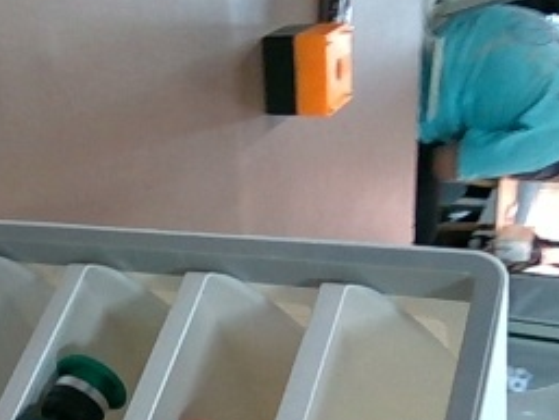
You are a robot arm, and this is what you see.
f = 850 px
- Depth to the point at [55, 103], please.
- around 53.4 centimetres
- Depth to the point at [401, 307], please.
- around 37.7 centimetres
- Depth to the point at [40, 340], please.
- around 38.6 centimetres
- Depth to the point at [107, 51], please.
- around 58.7 centimetres
